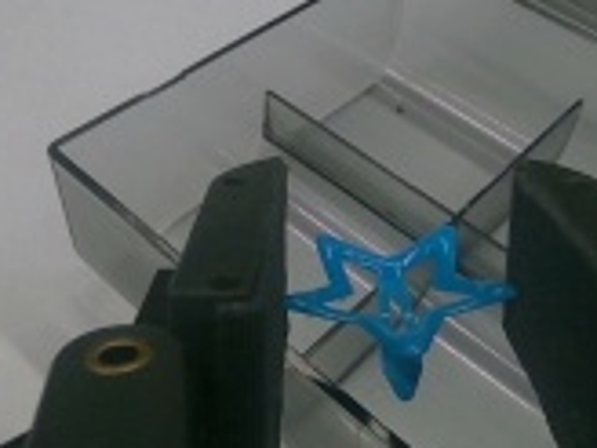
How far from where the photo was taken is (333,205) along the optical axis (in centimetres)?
20.8

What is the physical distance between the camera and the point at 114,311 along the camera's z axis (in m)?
0.188

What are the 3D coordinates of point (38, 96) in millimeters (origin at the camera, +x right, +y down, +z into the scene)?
(-77, -38, 235)

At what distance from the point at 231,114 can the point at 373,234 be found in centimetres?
4.7

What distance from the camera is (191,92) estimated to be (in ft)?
0.587

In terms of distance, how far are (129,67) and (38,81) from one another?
0.028m

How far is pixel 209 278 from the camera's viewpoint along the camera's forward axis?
66 mm

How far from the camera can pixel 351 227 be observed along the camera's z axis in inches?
8.04

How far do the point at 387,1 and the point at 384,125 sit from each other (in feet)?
0.120

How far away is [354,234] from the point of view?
0.667ft

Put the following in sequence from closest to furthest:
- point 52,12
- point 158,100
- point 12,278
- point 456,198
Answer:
point 158,100, point 12,278, point 456,198, point 52,12

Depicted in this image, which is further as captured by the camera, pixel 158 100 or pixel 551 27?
pixel 551 27

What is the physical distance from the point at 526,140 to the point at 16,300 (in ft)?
0.472

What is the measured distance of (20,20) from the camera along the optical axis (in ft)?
0.847

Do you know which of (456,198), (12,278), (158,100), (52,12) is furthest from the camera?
(52,12)

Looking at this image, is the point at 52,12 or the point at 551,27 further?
the point at 52,12

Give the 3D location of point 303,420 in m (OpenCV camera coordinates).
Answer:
(0.001, 0.035, 0.143)

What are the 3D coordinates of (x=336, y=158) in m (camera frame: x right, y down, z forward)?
(0.010, -0.017, 0.200)

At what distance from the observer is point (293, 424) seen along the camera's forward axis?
0.495 feet

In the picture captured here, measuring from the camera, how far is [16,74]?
0.790 ft

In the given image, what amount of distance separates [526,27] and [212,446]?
17.6 cm

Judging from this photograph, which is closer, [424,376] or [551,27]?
[424,376]

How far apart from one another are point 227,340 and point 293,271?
13.4 centimetres
